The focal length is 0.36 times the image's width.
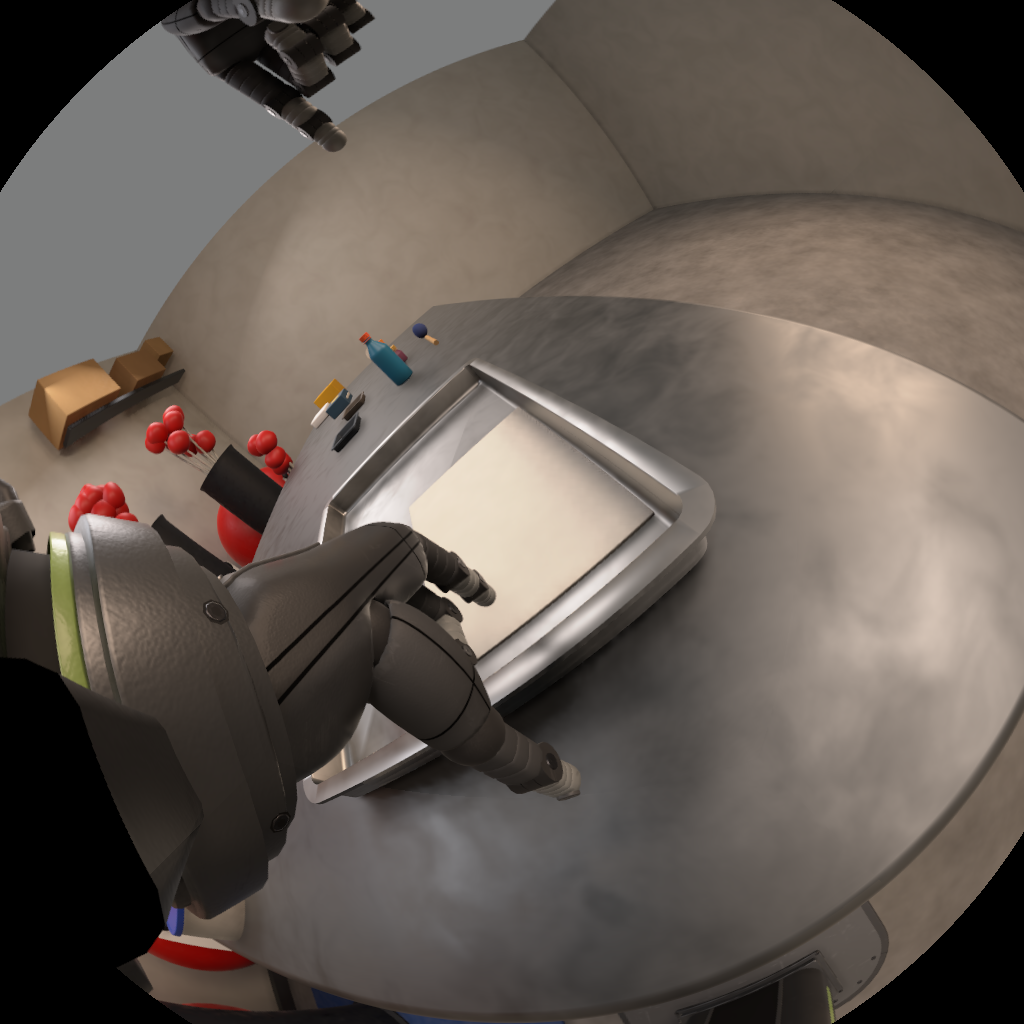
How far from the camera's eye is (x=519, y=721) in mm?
175

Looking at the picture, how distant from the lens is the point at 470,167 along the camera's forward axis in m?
2.93

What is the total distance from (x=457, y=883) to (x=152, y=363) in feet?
15.28

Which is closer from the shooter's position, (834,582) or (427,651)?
(427,651)

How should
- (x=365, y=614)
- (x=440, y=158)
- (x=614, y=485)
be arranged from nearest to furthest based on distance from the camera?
(x=365, y=614), (x=614, y=485), (x=440, y=158)

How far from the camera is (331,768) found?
20.0 cm

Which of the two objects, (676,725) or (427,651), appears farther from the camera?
(676,725)

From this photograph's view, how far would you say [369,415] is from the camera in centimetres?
92.0

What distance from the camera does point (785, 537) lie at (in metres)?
0.14

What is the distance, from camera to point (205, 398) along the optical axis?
327.1cm

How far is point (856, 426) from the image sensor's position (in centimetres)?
13.9

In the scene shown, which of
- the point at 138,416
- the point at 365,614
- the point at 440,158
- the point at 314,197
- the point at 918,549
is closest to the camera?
the point at 365,614

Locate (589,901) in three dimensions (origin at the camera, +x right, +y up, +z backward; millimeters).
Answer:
(34, -171, -91)

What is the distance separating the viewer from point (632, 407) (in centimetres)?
27.2

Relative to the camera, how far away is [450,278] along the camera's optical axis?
3.67 meters

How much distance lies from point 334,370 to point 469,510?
440.6cm

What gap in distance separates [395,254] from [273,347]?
5.895ft

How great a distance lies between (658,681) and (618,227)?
5630mm

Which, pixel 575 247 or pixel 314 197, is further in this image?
pixel 575 247

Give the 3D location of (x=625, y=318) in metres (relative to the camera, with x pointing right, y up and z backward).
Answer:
(0.134, 0.229, -0.374)

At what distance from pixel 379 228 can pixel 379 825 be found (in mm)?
4720

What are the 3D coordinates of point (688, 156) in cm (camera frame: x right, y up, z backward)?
(209.9, 422.7, -245.9)

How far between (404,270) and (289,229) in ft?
5.05
